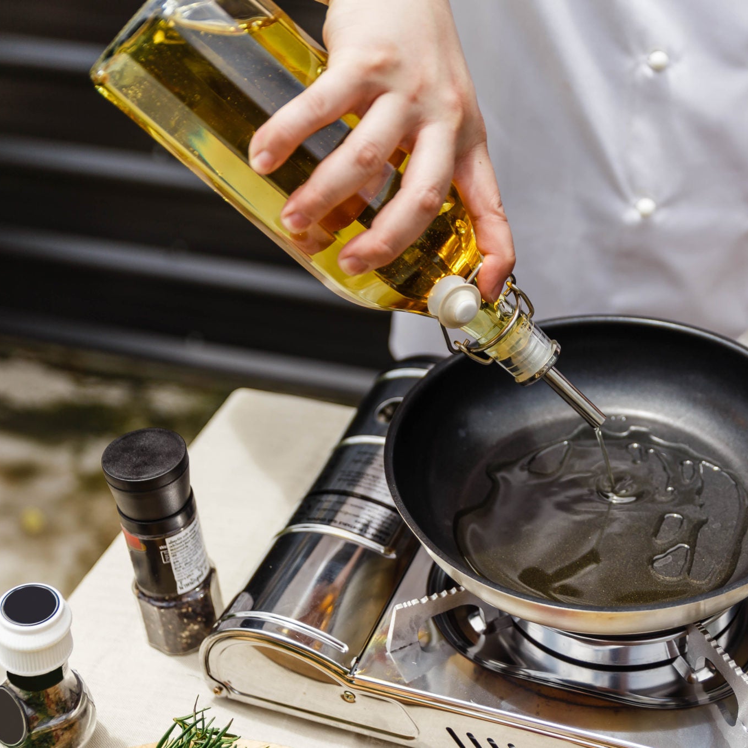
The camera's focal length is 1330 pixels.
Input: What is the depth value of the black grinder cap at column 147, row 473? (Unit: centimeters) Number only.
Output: 71.0
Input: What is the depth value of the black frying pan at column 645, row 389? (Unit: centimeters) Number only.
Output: 84.2
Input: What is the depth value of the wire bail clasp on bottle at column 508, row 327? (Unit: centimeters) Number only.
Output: 69.3
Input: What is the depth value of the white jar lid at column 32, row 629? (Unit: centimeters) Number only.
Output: 66.8
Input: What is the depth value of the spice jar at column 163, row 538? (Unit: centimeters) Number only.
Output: 73.2
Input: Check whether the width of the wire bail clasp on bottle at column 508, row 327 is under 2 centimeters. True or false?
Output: False
